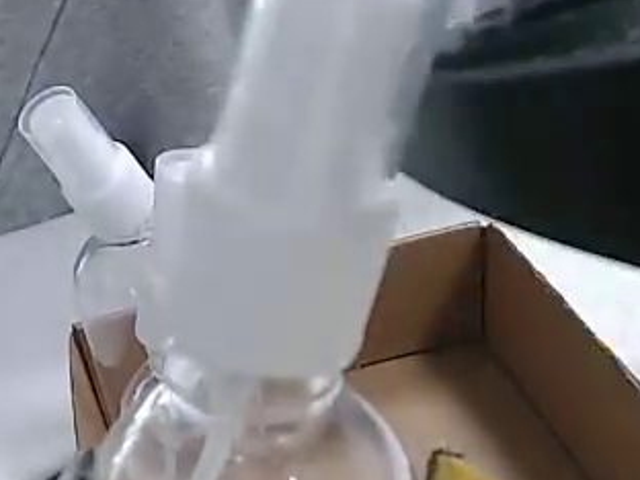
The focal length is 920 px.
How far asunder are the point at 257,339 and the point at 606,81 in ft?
0.135

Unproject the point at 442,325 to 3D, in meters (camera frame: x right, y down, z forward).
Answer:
(0.054, 0.038, 0.419)

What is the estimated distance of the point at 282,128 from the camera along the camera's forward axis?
0.087 m

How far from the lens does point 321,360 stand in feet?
0.331

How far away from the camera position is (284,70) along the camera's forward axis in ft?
0.280

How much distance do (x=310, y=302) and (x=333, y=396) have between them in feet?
0.053

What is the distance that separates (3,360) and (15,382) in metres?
0.021

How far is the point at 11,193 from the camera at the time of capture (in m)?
0.515

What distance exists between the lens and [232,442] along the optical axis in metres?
0.102

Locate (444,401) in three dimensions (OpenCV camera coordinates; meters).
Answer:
(0.052, 0.068, 0.399)

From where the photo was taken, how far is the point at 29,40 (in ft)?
1.554

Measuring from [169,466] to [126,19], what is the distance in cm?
41.4

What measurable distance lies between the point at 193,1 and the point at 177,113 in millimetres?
63

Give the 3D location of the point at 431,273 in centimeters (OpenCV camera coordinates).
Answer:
(4.7, 1.5, 40.2)

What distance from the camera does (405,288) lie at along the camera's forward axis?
40.1 cm

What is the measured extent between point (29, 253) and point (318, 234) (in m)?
0.428

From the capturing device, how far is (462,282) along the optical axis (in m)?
0.409

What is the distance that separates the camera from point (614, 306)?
17.16 inches
